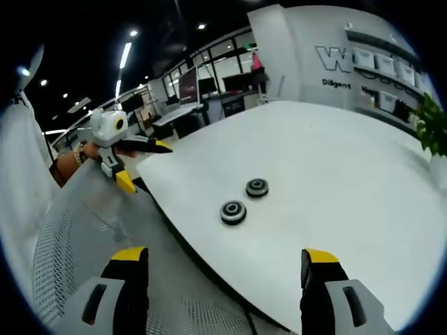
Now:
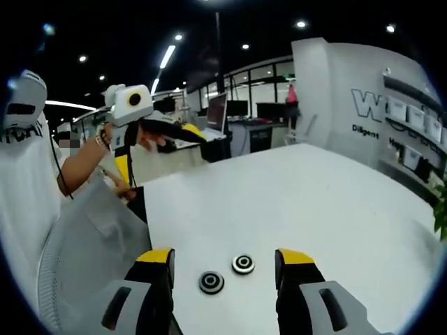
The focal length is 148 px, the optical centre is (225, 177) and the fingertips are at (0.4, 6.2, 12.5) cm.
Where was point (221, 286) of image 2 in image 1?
[243, 212]
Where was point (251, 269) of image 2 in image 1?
[265, 191]
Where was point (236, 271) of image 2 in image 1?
[252, 195]
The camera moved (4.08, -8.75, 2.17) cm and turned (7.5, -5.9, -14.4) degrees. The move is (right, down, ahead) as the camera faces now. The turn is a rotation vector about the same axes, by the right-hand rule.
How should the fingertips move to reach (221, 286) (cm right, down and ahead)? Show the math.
Match in image 1: (243, 212)
Lens distortion: too large to triangulate
Depth by eye ≈ 19.5 cm
Right of the camera ≈ -0.7 cm
Down from the camera ≈ 17.8 cm
Offset = (right, down, depth) − fingertips = (-0.7, 17.8, 19.5) − (0.4, 6.2, 12.5) = (-1.1, 11.6, 7.0) cm
Between the fingers? no
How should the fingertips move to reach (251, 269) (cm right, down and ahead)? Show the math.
Match in image 1: (265, 191)
Lens distortion: too large to triangulate
Depth by eye ≈ 22.1 cm
Right of the camera ≈ 4.5 cm
Down from the camera ≈ 16.1 cm
Offset = (right, down, depth) − fingertips = (4.5, 16.1, 22.1) − (0.4, 6.2, 12.5) = (4.1, 9.9, 9.6) cm
Between the fingers? no
